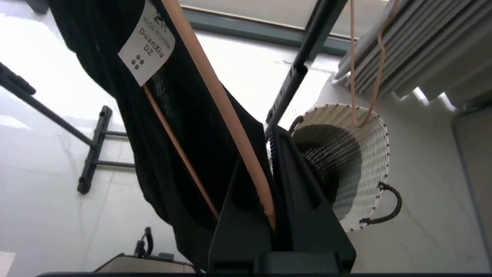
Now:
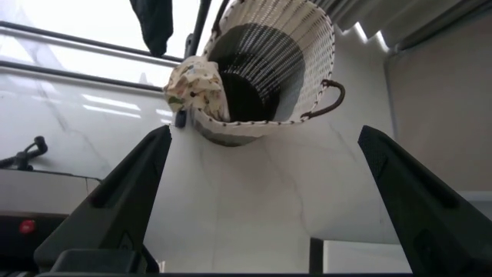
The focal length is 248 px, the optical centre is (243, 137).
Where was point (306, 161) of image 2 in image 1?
[370, 236]
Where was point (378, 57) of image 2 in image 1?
[444, 117]
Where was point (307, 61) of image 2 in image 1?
[364, 152]
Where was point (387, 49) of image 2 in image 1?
[453, 108]
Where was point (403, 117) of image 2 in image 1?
[482, 183]
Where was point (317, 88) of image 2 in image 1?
[374, 188]
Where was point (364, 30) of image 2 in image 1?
[424, 94]
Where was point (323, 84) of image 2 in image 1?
[379, 187]
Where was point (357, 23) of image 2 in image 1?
[417, 88]
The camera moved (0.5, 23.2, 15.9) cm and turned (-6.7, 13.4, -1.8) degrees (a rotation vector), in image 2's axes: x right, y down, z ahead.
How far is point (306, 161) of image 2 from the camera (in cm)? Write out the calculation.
Match in image 1: (370, 236)
Lens distortion: small
With the camera's turn undone = (370, 236) rotated by (6.7, -13.4, 1.8) degrees = (298, 200)
Shift in y = 200 − 161 = 39 px
Pixels from centre = 200 − 137 = 63 px
Depth = (focal length × move down − pixels from centre × move ahead) / shift = (248 × 23.2 − 63 × 15.9) / 39 = (5753.6 − 1001.7) / 39 = 4751.9 / 39 = 121.8 cm
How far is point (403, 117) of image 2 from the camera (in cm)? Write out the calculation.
Match in image 1: (482, 183)
Lens distortion: too large to triangulate
Depth ≈ 145.3 cm
